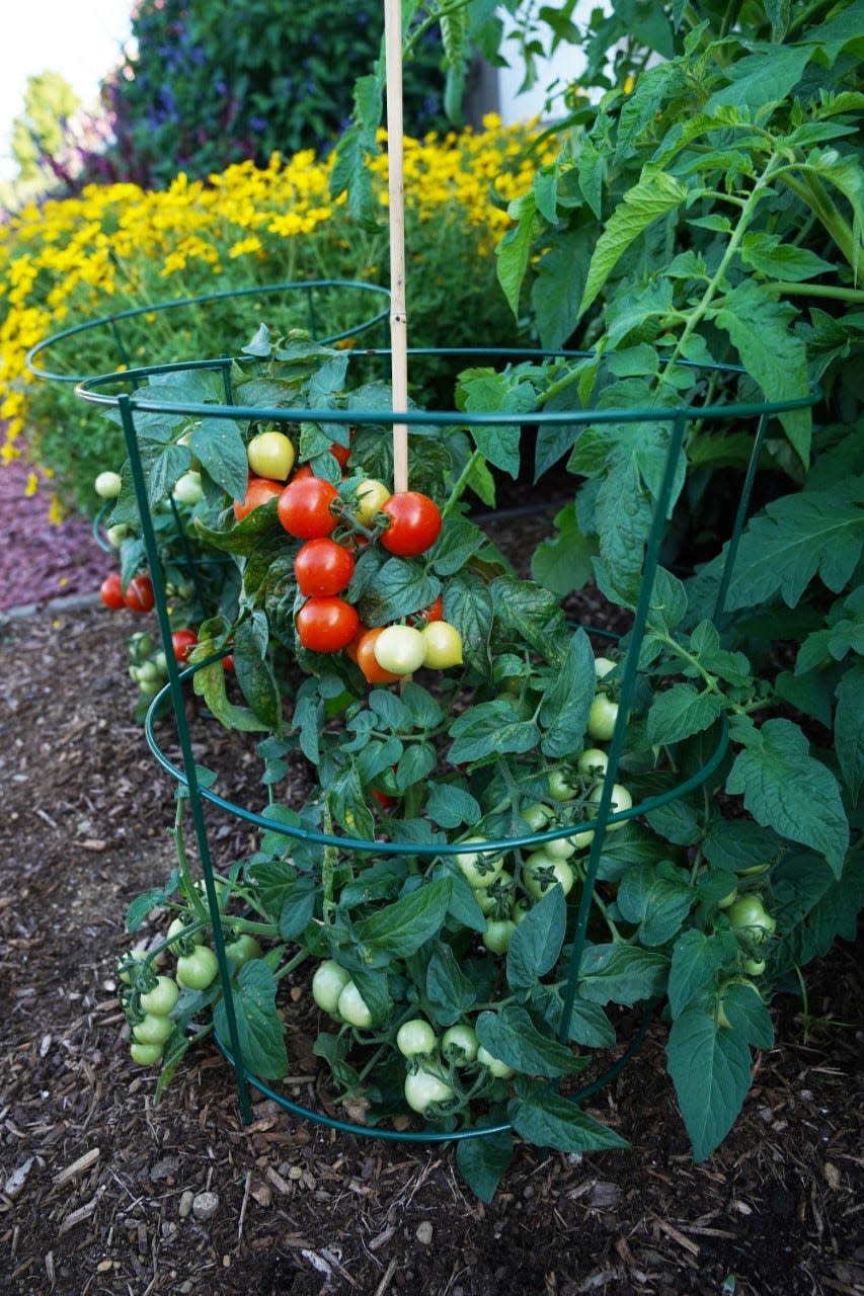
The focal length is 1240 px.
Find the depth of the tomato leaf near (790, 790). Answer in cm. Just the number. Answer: 71.0
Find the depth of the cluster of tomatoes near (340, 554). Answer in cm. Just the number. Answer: 70.5
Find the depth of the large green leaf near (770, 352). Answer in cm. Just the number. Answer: 63.4
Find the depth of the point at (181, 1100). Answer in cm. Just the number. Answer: 84.5
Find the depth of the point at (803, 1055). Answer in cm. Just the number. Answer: 84.7
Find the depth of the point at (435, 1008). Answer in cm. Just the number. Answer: 75.8
